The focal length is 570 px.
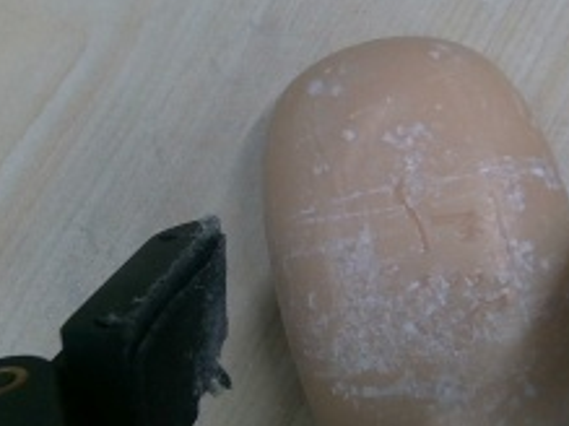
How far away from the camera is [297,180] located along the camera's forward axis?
0.105 m

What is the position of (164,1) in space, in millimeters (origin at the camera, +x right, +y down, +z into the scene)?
(-28, -50, 139)

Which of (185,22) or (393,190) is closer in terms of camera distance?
(393,190)

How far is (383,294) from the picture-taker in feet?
0.315

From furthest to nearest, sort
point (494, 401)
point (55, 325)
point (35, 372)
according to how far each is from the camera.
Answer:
point (55, 325) > point (494, 401) > point (35, 372)

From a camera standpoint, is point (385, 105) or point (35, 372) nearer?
point (35, 372)

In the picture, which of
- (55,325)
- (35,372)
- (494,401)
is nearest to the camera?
(35,372)

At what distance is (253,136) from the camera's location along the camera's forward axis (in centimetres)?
13.1

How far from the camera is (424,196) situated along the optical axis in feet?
0.320

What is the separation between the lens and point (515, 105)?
10.6 centimetres

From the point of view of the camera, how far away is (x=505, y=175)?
0.098 metres

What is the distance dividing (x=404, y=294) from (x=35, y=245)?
3.29 inches

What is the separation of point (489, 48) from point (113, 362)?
0.107m

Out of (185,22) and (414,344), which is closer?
(414,344)

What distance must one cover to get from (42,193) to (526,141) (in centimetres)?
10.4

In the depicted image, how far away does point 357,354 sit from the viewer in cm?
9.6

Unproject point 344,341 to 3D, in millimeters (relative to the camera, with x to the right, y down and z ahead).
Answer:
(11, 22, 97)

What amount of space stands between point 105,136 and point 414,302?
81 mm

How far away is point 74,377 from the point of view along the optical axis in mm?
69

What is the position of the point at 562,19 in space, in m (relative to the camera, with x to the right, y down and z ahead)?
(0.067, -0.047, 0.127)

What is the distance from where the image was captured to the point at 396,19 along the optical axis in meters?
0.132

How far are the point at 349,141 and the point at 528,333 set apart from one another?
47mm

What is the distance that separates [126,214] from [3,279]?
0.096 feet
